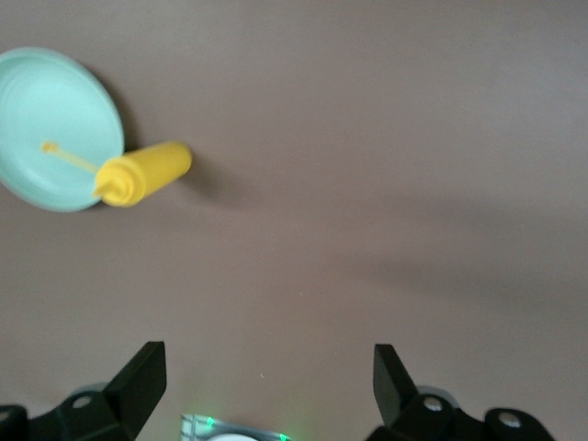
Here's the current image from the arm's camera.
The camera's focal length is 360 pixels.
Question: Of the yellow squeeze bottle at (127, 178) and the mint-green plate at (53, 101), which sits deeper in the scene?
Answer: mint-green plate

Question: i wonder if the yellow squeeze bottle at (127, 178) is wider than 0.9in
Answer yes or no.
Answer: Yes

